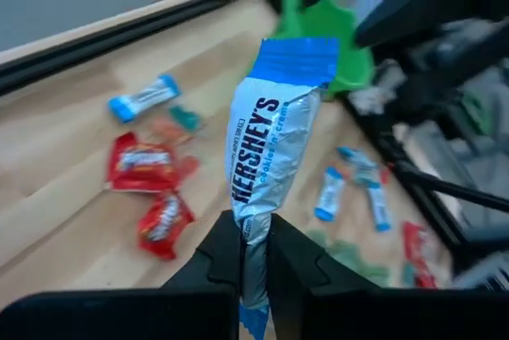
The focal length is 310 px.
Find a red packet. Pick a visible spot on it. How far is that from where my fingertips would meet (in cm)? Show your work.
Where the fingertips would meet: pixel (253, 226), depth: about 11.0 cm
Red packet: pixel (169, 216), depth: about 32.2 cm
Forward = object depth - fingertip depth = 32.2 - 11.0 = 21.2 cm
Right of the fingertips: about -6.9 cm
Down from the fingertips: about 2.7 cm
Total distance = sqrt(forward^2 + right^2 + down^2) = sqrt(21.2^2 + (-6.9)^2 + 2.7^2) = 22.5 cm
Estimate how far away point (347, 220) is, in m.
0.53
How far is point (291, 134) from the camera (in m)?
0.09
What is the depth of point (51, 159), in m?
0.30
